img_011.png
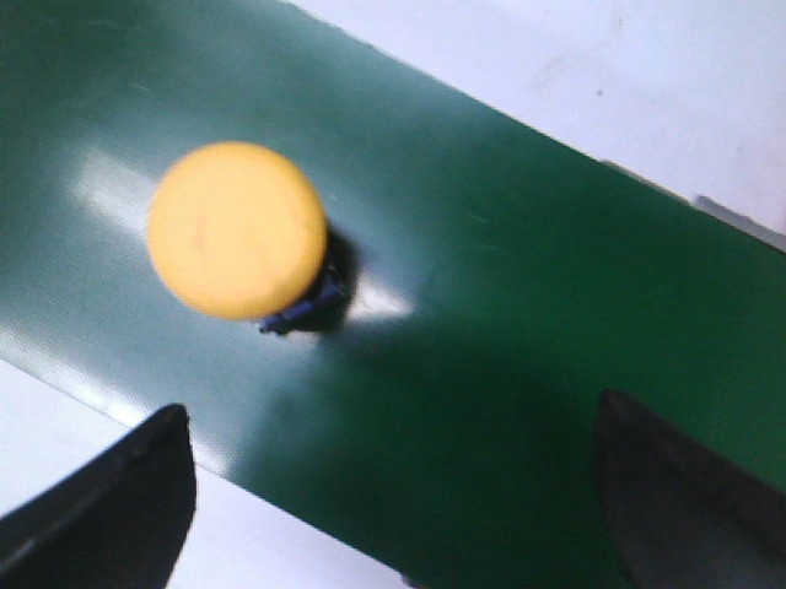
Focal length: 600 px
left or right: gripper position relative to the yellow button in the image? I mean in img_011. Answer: right
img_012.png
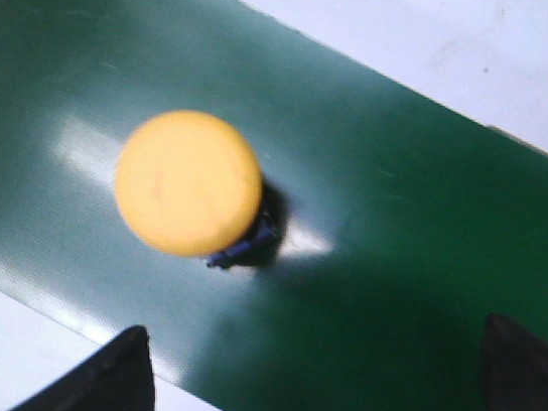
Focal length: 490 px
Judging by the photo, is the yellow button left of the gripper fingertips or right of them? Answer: left
